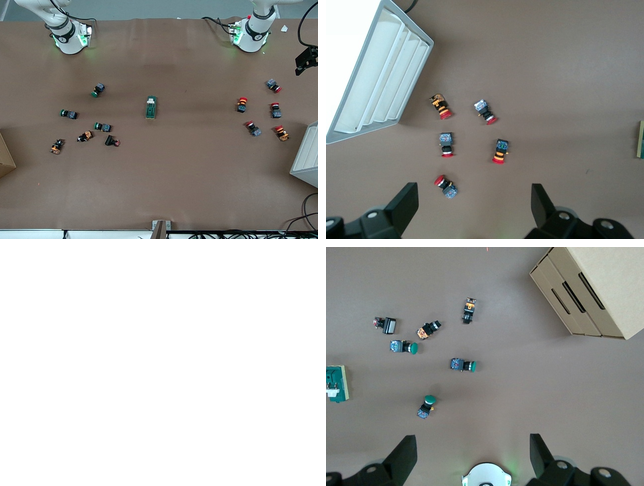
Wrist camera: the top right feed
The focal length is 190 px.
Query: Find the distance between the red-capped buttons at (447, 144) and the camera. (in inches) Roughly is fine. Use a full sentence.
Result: The red-capped buttons at (447, 144) sits 24 in from the camera.
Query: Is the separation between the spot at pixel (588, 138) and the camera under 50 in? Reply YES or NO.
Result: YES
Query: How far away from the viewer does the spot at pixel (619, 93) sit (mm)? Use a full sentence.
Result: The camera sees the spot at pixel (619, 93) at a depth of 608 mm.
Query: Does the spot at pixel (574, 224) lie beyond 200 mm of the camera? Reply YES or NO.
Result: NO
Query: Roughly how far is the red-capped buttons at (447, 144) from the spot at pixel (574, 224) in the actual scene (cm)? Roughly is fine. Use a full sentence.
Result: The distance separating the red-capped buttons at (447, 144) and the spot at pixel (574, 224) is roughly 54 cm.
